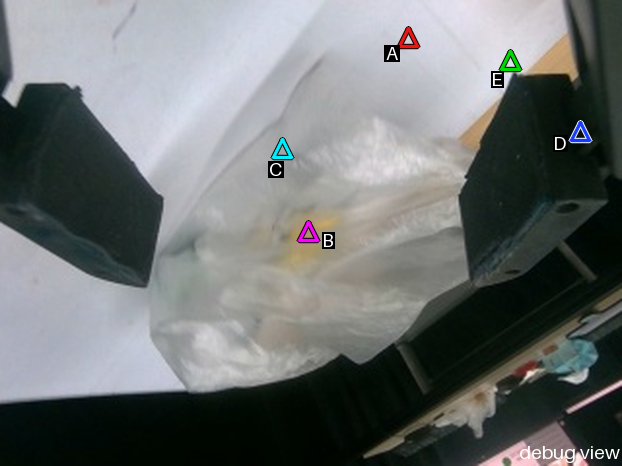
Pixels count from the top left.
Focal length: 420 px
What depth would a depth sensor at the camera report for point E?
13.4 inches

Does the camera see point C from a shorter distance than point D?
no

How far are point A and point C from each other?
4.6 inches

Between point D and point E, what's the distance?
12.8 inches

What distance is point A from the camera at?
11.4 inches

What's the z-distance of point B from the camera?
12.3 inches

